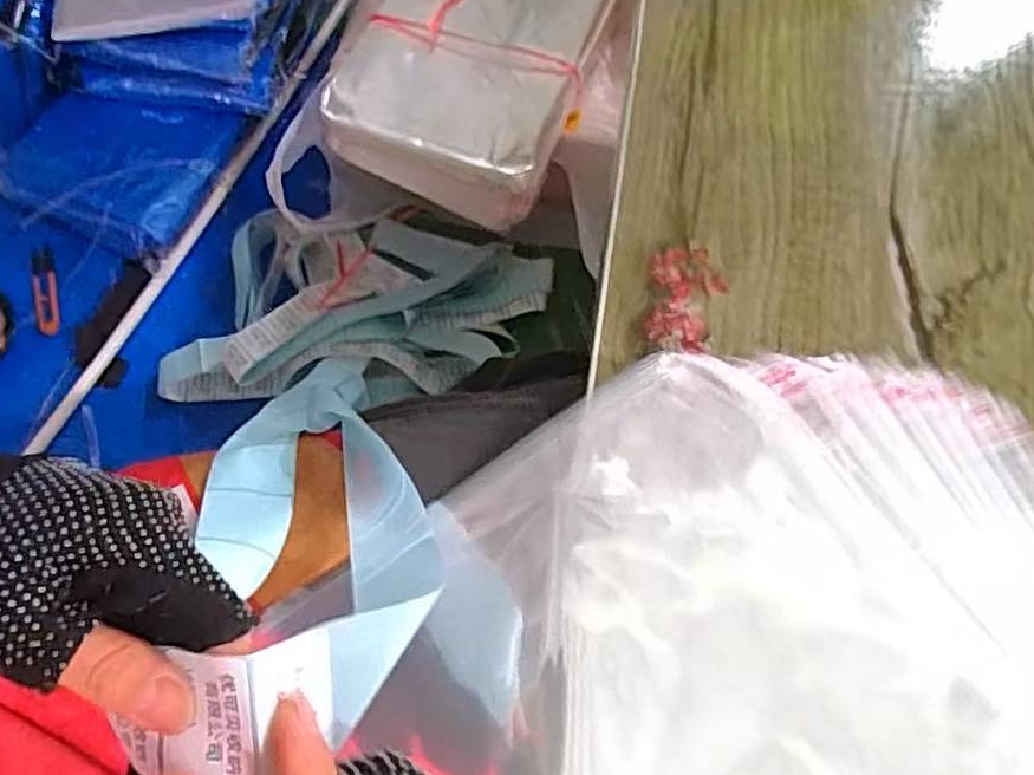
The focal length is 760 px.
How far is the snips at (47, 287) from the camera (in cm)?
89.5
